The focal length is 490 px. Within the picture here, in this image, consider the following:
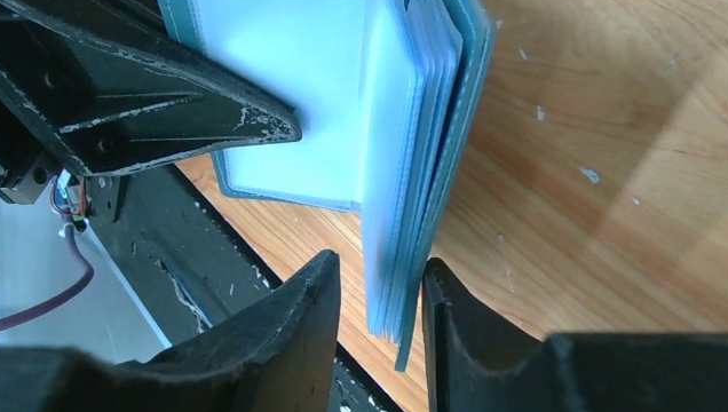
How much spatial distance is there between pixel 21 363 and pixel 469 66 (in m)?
0.10

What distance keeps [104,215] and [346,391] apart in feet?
0.88

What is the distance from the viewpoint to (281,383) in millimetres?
83

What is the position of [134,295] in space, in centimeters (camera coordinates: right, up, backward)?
(-18.1, -7.1, -40.1)

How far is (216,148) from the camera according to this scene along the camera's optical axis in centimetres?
18.7

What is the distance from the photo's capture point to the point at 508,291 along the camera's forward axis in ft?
0.59

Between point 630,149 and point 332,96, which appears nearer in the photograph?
point 630,149

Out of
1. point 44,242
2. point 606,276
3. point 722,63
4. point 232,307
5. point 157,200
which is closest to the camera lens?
point 722,63

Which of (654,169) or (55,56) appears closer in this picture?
(654,169)

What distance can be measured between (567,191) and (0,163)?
7.37 inches

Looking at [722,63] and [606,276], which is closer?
[722,63]

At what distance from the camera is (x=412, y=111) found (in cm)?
11.6

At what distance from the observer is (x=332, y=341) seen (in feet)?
0.47

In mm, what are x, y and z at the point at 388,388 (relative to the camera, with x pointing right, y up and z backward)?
(12, -85, -229)

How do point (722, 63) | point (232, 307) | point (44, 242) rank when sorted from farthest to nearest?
point (44, 242)
point (232, 307)
point (722, 63)

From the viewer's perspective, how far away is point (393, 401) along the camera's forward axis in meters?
0.23

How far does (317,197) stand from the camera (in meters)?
0.21

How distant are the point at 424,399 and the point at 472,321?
0.461 ft

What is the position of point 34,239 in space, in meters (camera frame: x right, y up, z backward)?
(-0.365, -0.038, -0.570)

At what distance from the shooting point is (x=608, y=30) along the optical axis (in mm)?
143

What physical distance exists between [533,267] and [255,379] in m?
0.13

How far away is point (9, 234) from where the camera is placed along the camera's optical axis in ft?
2.08

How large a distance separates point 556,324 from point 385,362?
89 mm
